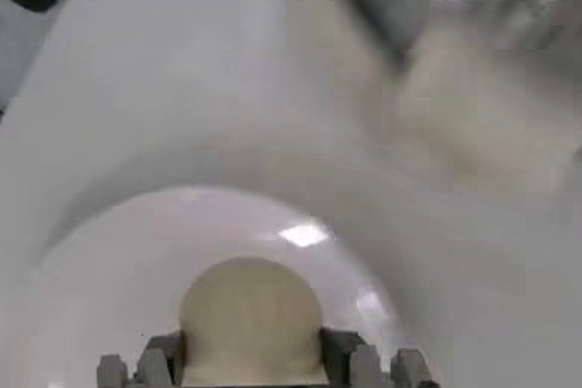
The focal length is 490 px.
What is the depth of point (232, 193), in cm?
36.6
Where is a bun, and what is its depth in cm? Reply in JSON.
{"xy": [251, 320], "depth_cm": 22.4}
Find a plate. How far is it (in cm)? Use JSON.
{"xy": [90, 342], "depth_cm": 37.9}
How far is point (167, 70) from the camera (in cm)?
39.4
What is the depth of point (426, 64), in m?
0.206
